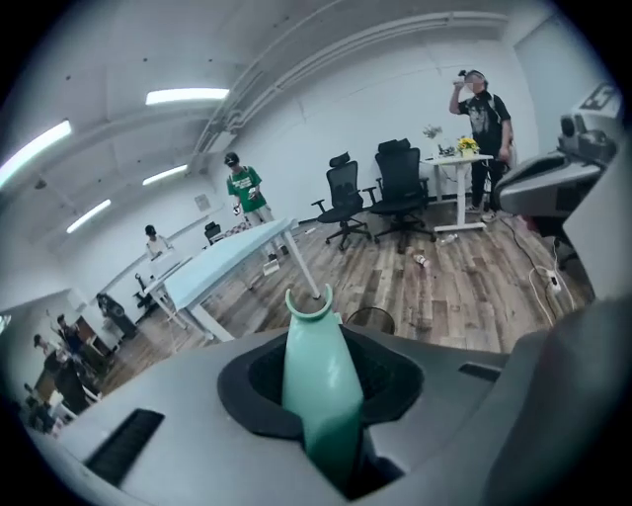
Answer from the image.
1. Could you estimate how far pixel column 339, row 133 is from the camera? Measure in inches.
87.4
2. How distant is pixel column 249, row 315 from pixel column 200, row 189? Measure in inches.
198.1
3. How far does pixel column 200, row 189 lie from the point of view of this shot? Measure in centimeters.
406.2
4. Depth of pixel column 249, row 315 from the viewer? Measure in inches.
55.7
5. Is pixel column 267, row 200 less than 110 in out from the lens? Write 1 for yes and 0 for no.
0
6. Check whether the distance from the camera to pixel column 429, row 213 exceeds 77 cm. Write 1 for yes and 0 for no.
1
